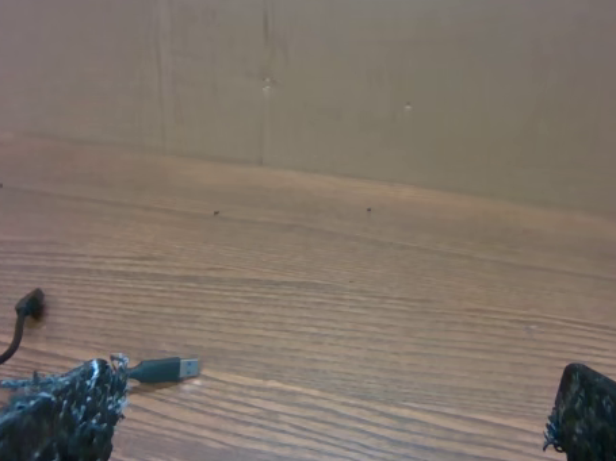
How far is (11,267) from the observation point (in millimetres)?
418

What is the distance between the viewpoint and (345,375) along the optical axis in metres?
0.323

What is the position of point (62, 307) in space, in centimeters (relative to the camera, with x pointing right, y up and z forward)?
(-19.8, -6.2, 37.4)

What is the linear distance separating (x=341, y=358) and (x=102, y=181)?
0.403 metres

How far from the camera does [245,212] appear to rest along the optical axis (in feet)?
1.720

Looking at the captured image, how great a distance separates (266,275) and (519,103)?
15.45 inches

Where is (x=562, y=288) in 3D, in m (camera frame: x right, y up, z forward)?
(0.259, -0.059, 0.425)

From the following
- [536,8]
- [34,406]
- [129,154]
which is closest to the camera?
[34,406]

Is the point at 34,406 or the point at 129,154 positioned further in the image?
the point at 129,154

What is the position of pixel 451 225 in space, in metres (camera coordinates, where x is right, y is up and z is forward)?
(0.177, 0.007, 0.529)

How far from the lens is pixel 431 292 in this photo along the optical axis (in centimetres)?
41.2

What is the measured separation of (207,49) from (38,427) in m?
0.593

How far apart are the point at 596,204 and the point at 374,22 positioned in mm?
394

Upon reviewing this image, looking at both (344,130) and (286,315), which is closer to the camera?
(286,315)

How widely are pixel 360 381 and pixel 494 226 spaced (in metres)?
0.311

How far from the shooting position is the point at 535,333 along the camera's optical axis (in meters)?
0.367

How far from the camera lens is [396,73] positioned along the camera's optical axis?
0.557 meters

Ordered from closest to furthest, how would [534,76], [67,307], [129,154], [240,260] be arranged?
[67,307], [240,260], [534,76], [129,154]

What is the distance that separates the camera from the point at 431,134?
1.916 ft

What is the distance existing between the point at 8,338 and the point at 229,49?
1.370 feet

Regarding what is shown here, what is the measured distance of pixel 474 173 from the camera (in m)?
0.597

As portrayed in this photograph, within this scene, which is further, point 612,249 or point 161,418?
point 612,249

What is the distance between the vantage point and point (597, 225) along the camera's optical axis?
1.808 ft
